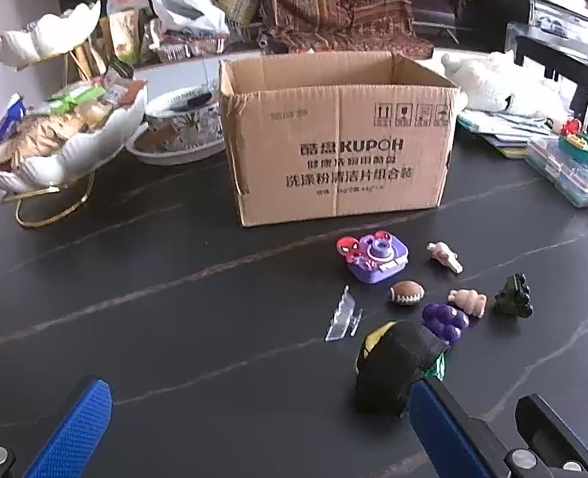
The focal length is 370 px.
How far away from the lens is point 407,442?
0.219m

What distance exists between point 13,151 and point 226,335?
367mm

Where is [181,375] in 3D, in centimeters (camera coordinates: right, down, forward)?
(-8.8, 10.7, 26.6)

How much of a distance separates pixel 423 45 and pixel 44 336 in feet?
5.429

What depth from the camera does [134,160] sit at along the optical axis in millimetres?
566

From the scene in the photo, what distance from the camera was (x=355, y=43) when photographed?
1.366 metres

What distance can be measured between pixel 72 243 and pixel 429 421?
448 mm

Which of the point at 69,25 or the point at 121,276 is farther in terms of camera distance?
the point at 69,25

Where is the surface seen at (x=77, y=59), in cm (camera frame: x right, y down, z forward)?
(-92.4, -82.8, 129.4)

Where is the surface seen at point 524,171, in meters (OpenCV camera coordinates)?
(0.365, -0.114, 0.495)

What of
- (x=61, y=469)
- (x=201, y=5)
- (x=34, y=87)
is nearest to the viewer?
(x=61, y=469)

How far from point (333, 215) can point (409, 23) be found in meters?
1.566

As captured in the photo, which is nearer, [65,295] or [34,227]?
[65,295]

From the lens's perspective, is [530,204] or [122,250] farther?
[530,204]

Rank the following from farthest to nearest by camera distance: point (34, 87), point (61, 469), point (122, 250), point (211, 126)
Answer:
point (34, 87) > point (211, 126) > point (122, 250) > point (61, 469)

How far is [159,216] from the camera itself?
0.434m

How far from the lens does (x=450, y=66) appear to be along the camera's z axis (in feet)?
1.921

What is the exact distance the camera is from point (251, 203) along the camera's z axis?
383 millimetres

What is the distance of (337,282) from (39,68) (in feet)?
11.658

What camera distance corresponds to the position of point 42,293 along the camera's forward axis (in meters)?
0.339

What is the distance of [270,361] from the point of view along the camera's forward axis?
10.87 inches

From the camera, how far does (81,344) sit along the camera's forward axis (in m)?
0.288

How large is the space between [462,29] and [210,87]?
1.587 m
